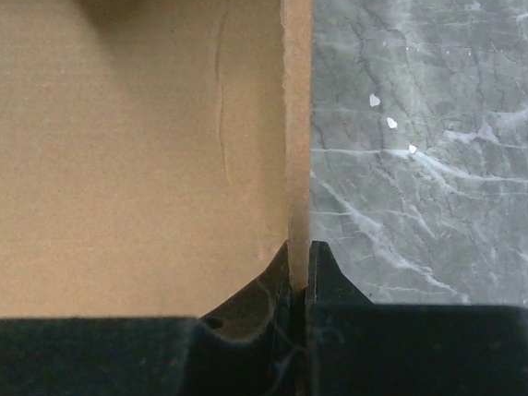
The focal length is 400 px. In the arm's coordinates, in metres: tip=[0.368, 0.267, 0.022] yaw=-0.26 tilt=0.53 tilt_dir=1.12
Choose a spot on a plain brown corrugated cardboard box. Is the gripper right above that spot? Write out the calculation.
Plain brown corrugated cardboard box: at (116, 152)
Going straight down, the gripper lands at: (306, 235)
Gap right in the picture ~ -0.067 m
Gap up in the picture ~ 0.036 m
Picture right, in the arm's axes = (cos(yaw), sin(yaw)) = (cos(-0.26), sin(-0.26)) = (0.966, -0.257)
Picture up, in the arm's axes = (-sin(yaw), cos(yaw)) = (0.257, 0.966)
Move = gap right * picture right + gap up * picture up = -0.067 * (0.966, -0.257) + 0.036 * (0.257, 0.966) = (-0.055, 0.052) m
Goal = tip + move = (0.368, 0.267) + (-0.055, 0.052) = (0.313, 0.319) m
Length of the move = sqrt((-0.055)**2 + 0.052**2) = 0.076 m
Lined up (within 0.02 m)? 0.076 >= 0.02, so no
